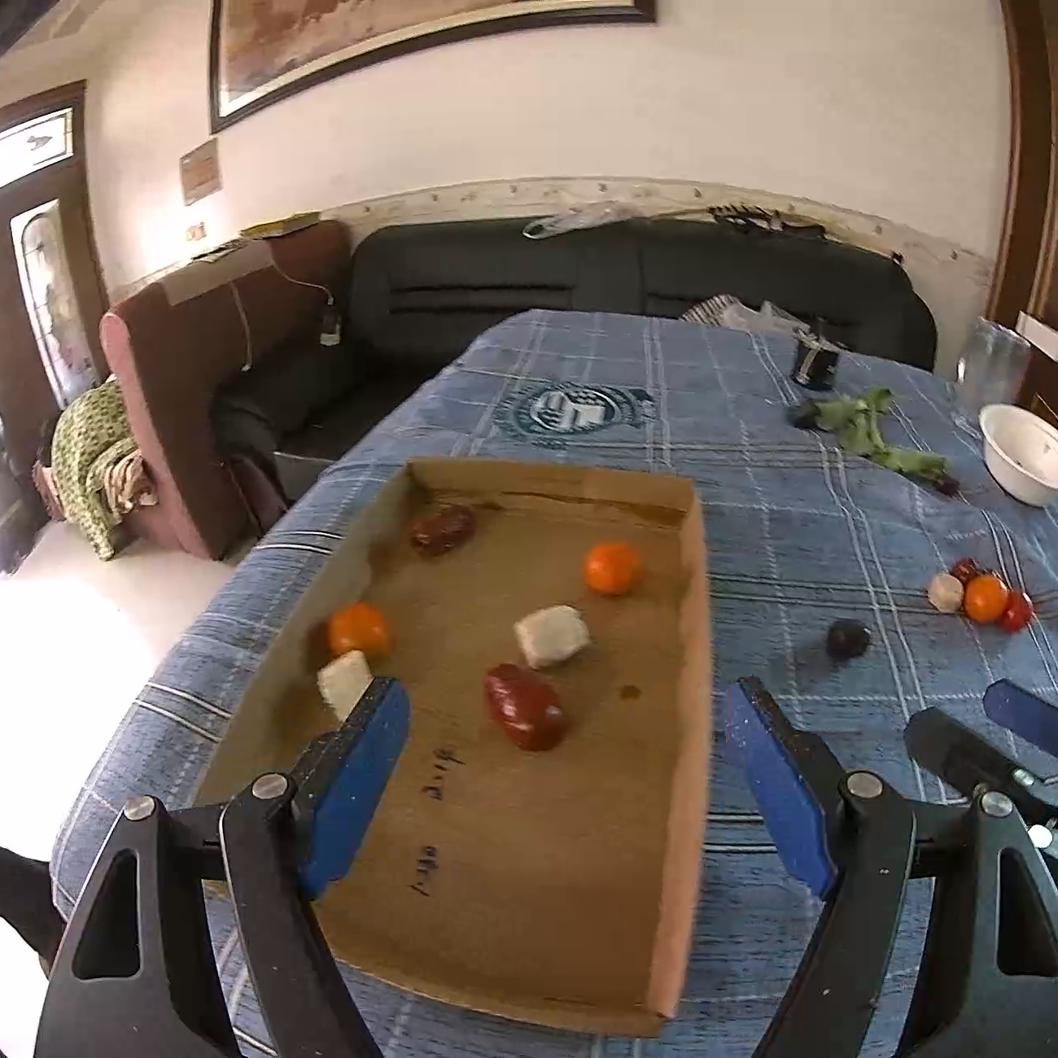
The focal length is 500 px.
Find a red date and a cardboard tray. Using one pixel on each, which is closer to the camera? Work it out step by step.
Red date: pixel (526, 710), depth ≈ 20.8 cm
Cardboard tray: pixel (526, 887), depth ≈ 17.0 cm
Comparison: 17.0 < 20.8
Answer: cardboard tray
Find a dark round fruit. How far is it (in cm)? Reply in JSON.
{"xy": [847, 637], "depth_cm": 25.0}
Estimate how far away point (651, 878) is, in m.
0.173
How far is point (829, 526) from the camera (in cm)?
34.0
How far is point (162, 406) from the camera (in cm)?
100.3
